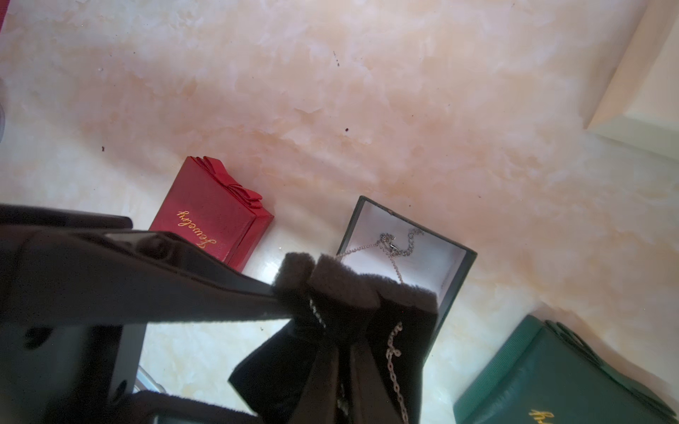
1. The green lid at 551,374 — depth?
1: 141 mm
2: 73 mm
1
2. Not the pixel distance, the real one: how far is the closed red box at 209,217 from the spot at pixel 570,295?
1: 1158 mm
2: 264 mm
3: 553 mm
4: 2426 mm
2
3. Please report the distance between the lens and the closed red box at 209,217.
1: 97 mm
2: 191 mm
2
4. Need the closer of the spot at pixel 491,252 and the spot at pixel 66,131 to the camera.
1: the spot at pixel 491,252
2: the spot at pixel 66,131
1
